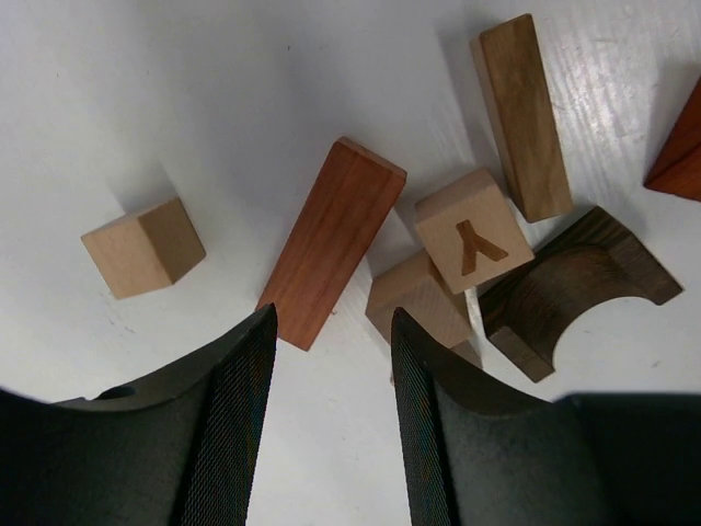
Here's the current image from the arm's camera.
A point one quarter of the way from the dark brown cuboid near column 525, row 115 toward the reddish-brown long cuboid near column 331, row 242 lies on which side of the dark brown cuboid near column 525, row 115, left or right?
Left
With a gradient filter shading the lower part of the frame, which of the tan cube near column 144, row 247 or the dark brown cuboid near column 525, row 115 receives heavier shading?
The tan cube
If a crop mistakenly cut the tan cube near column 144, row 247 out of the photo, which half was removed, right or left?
Left
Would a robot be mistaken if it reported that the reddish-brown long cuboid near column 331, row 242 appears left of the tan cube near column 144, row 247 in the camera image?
Yes
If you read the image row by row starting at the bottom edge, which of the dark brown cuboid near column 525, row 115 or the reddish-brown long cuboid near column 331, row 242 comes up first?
The reddish-brown long cuboid
